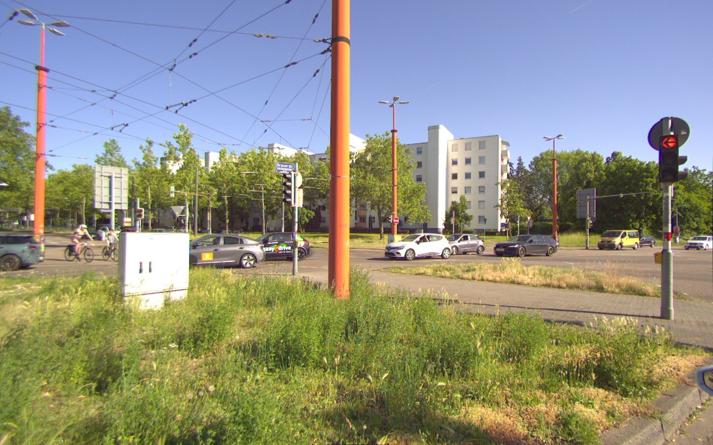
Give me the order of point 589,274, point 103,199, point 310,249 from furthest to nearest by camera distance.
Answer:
1. point 103,199
2. point 310,249
3. point 589,274

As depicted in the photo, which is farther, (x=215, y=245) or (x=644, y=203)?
(x=644, y=203)

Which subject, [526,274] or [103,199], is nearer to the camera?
[526,274]

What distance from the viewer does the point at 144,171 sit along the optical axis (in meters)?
50.6

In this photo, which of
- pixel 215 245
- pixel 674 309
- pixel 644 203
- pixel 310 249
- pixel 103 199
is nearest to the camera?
pixel 674 309

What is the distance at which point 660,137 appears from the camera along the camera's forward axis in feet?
21.1

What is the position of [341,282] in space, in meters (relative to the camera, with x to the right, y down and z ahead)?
(-0.37, 1.15, 7.58)

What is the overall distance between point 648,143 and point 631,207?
203ft

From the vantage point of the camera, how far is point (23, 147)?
5902 centimetres

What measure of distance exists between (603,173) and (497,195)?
17380 millimetres

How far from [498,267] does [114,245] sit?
11.3 meters

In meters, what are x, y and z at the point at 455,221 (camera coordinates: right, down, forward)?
(15.50, -0.60, 58.87)

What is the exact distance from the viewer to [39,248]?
48.6ft

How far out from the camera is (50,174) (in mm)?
68920

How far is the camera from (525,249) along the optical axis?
78.0 ft

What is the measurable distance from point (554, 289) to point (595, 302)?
1.67 m

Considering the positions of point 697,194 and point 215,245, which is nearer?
point 215,245

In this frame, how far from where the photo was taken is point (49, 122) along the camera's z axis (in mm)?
20295

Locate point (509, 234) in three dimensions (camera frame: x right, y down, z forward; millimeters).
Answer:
(23930, 1395, 58273)

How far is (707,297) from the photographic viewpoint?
8.54m

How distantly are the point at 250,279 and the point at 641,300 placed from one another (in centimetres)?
833

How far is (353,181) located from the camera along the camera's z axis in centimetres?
5327

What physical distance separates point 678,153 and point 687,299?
3.73m
